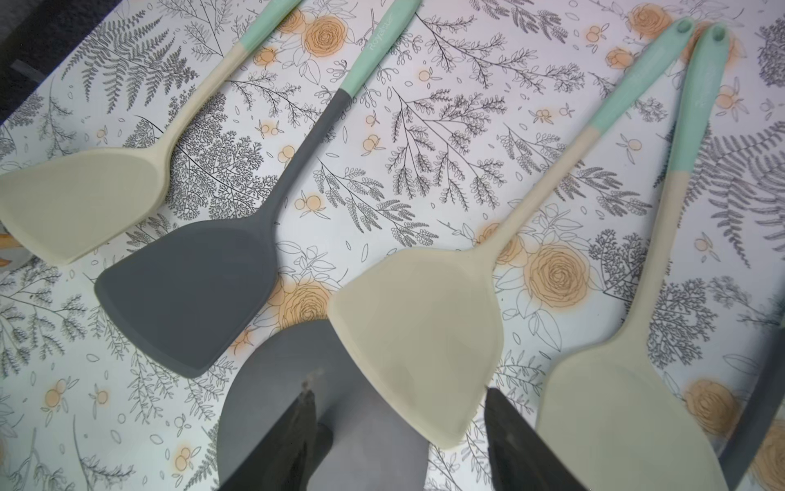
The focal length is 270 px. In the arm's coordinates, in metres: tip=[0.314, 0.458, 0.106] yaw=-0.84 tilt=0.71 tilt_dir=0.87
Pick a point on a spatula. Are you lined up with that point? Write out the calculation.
Spatula: pixel (622, 433)
Where the gripper would land if lowered straight down: (412, 364)
Gap right in the picture ≈ 0.113 m
Gap up in the picture ≈ -0.028 m
Picture right, in the arm's axes = (cos(yaw), sin(yaw)) = (cos(-0.84), sin(-0.84)) = (0.667, -0.745)
Picture up, in the arm's axes = (-sin(yaw), cos(yaw)) = (0.745, 0.667)
Move = gap right × picture right + gap up × picture up = 0.113 × (0.667, -0.745) + (-0.028) × (0.745, 0.667) = (0.055, -0.103) m
Target = tip + move = (0.314, 0.458) + (0.055, -0.103) = (0.369, 0.355) m
Distance to move = √(0.055² + (-0.103)²) = 0.117 m
Lined up (within 0.02 m)? 0.117 ≥ 0.02, so no
